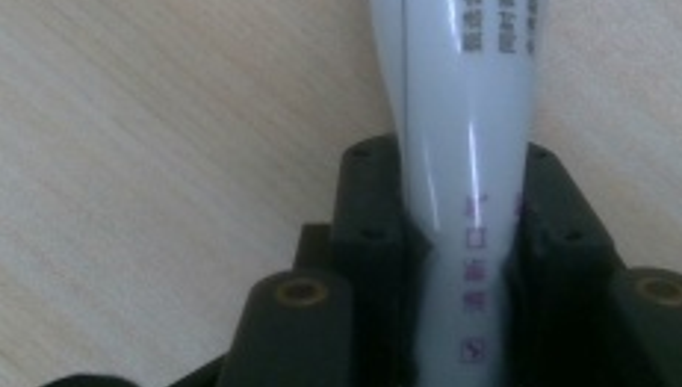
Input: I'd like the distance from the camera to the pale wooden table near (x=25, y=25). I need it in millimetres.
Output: 113 mm.
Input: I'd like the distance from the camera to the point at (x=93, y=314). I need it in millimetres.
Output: 124 mm.
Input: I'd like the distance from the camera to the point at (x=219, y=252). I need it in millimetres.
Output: 119 mm.
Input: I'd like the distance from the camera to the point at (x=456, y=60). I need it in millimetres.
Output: 69 mm.
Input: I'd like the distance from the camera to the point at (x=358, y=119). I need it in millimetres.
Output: 113 mm.
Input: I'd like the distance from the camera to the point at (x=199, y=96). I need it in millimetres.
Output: 114 mm.
